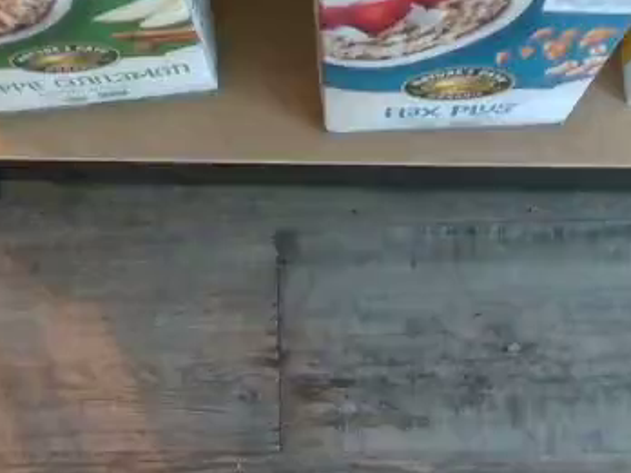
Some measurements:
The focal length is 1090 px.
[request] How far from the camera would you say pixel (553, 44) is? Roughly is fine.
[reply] 45 cm
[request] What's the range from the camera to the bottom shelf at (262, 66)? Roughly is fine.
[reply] 58 cm
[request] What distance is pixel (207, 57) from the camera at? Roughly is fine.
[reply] 53 cm
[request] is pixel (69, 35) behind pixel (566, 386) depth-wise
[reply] no
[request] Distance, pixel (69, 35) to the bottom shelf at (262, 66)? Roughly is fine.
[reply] 14 cm
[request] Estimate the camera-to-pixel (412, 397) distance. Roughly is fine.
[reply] 63 cm
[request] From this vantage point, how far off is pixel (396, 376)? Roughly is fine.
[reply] 64 cm
